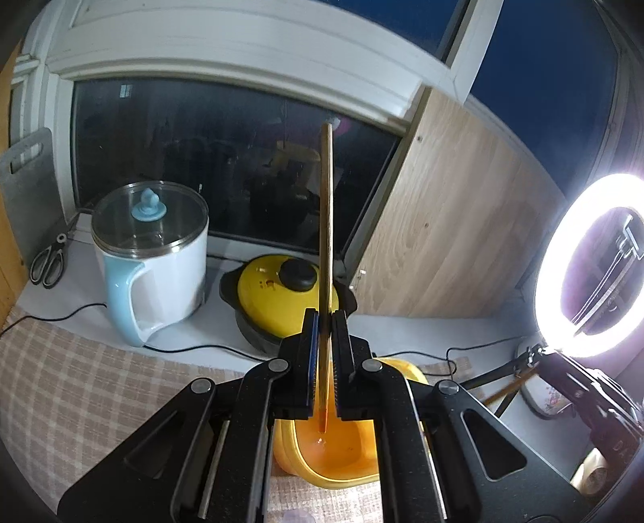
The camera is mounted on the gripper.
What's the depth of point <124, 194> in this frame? That's 25.9 centimeters.
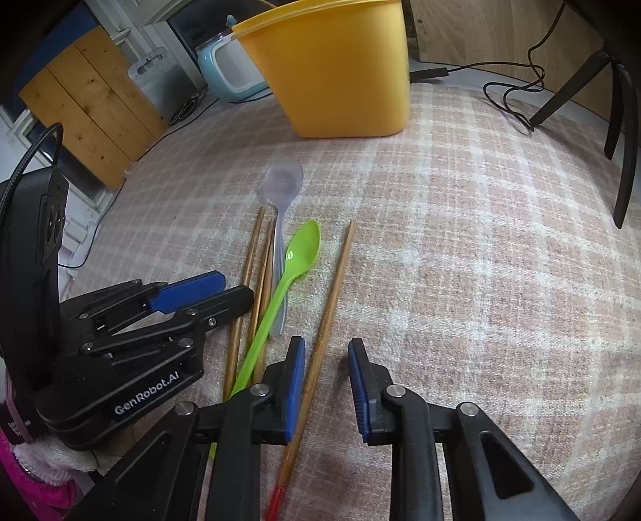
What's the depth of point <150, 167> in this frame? That's 36.7 centimeters.
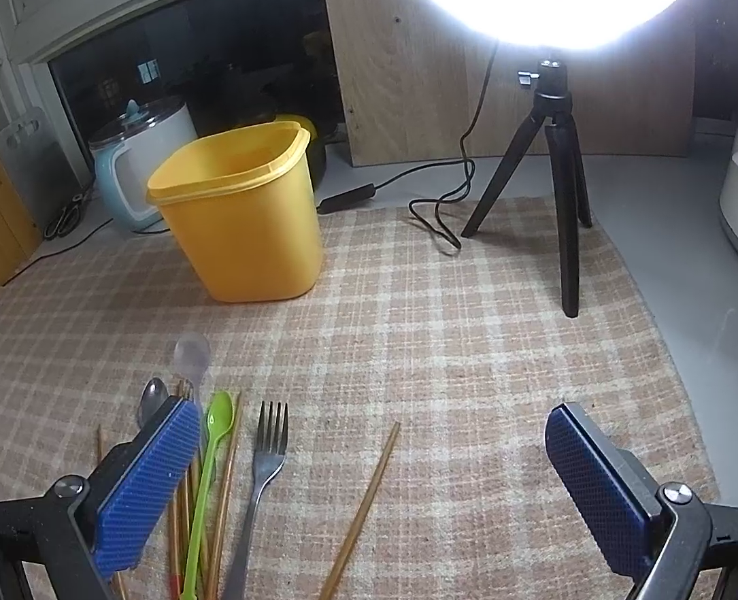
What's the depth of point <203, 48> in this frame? That's 58.5 centimeters.
